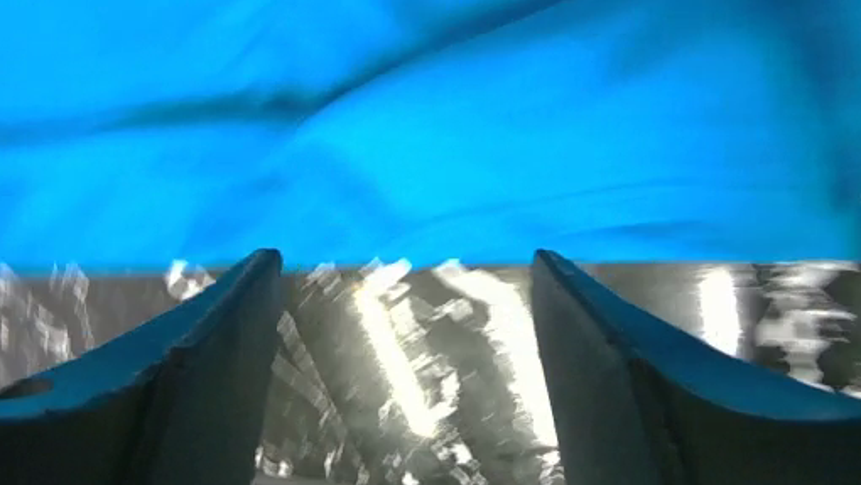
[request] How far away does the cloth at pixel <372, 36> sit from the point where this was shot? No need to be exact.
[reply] Around 10 inches.
